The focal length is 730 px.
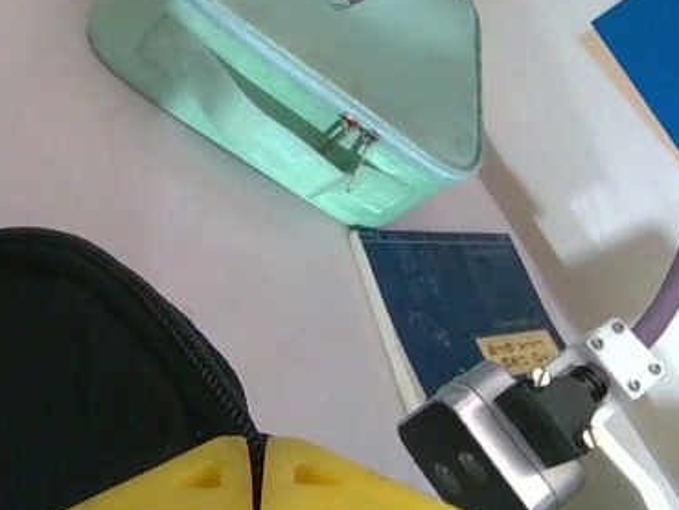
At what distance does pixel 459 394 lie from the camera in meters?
0.210

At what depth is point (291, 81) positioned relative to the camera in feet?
1.317

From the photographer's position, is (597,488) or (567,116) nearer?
(597,488)

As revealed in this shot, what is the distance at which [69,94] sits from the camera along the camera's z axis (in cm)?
39.4

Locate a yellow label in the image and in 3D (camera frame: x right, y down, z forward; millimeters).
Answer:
[517, 350], at (130, 70, 562)

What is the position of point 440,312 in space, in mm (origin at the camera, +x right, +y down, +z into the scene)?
(69, 39, 523)

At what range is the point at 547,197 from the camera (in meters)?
0.716

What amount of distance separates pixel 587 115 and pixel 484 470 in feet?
1.730

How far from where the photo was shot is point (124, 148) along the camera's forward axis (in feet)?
1.328

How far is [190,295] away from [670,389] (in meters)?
0.508

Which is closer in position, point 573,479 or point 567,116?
point 573,479

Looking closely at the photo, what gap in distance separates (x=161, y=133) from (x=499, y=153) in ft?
1.302

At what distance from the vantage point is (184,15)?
1.232 feet

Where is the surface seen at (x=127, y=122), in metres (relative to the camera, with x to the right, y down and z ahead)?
(-0.126, -0.079, 0.414)

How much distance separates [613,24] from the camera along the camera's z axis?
633 millimetres

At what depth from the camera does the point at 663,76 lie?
62.7cm

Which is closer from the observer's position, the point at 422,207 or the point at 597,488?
the point at 597,488

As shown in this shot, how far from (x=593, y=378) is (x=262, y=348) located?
21.1cm
